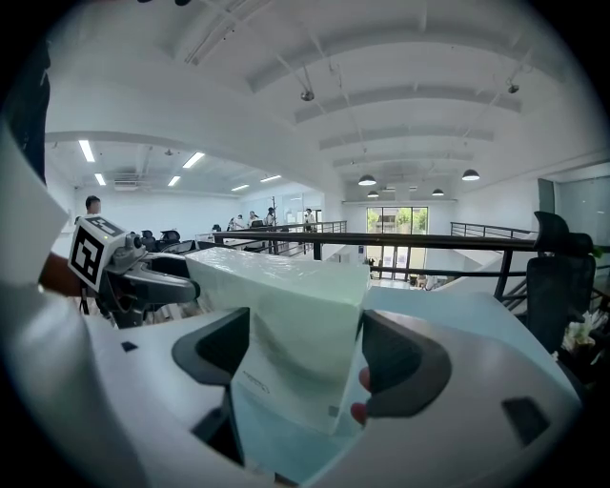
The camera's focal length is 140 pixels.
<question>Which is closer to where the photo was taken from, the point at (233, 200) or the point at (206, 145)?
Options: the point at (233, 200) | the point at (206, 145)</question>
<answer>the point at (206, 145)</answer>
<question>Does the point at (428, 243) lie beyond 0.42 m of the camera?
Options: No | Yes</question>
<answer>Yes</answer>
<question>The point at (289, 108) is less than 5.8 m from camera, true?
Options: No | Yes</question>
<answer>Yes</answer>
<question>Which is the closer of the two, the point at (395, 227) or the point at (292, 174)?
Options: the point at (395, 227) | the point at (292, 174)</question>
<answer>the point at (292, 174)</answer>
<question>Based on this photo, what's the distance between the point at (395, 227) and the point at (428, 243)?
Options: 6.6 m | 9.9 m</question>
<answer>6.6 m</answer>
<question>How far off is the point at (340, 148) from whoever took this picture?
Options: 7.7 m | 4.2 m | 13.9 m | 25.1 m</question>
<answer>4.2 m</answer>
